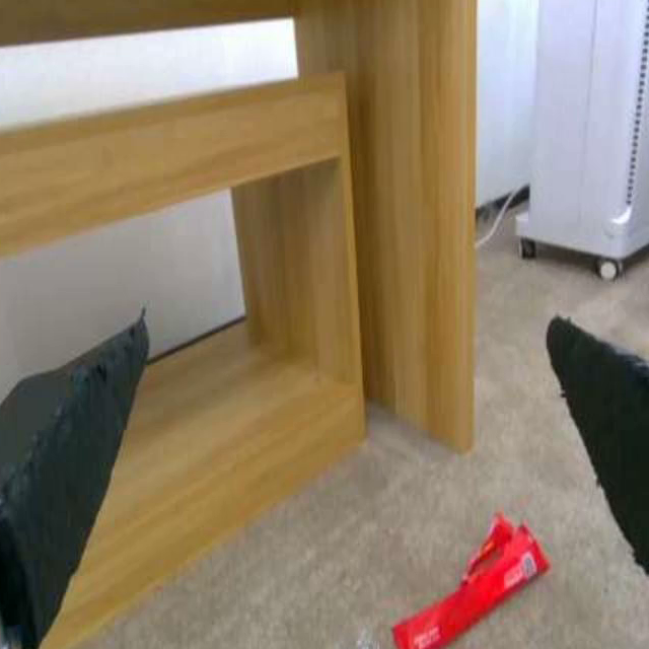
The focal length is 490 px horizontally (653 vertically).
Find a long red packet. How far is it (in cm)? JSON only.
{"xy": [510, 560], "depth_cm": 59.7}
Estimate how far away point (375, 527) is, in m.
0.72
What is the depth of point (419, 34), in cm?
67.8
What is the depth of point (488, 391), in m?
0.96
